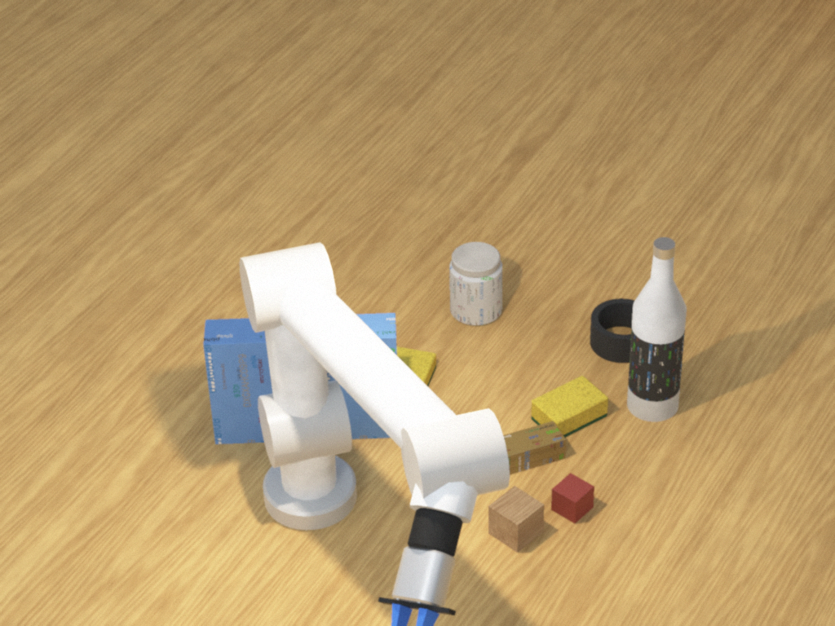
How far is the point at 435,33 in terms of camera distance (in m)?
3.713

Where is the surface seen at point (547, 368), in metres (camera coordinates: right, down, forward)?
(0.198, 0.085, 2.953)

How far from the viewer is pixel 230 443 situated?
2838mm

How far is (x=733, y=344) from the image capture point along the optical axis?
2987 millimetres

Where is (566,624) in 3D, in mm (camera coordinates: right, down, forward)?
(196, 411, 2557)

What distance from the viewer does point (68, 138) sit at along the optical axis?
3465mm

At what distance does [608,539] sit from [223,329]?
0.613 metres

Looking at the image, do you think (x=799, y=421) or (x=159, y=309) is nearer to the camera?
(x=799, y=421)

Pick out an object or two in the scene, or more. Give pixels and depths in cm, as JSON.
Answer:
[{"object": "sponge", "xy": [571, 406], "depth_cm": 282.9}, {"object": "jar", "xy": [475, 284], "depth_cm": 297.5}]

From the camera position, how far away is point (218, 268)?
3163mm

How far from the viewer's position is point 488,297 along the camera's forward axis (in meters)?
2.998

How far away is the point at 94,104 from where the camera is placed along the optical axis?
3547 mm

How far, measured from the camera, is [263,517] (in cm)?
272.2

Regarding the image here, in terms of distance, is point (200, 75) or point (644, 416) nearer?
point (644, 416)

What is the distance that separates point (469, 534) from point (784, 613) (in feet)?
1.448

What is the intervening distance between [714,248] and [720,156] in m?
0.263

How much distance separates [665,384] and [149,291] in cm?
86.0

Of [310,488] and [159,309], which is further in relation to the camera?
[159,309]
